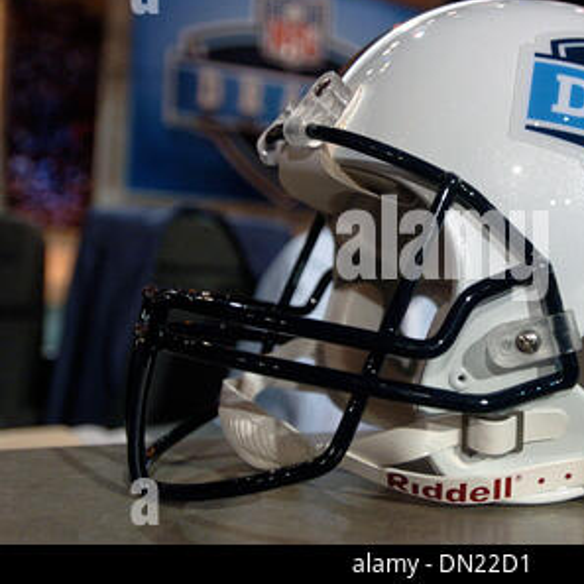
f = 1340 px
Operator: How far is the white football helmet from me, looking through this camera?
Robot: That's 65.7 centimetres.
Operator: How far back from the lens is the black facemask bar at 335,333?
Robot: The camera is 62.6 centimetres from the black facemask bar at 335,333.
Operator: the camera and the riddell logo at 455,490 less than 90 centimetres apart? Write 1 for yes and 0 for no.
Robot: 1
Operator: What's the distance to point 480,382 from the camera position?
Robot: Roughly 65.9 centimetres.
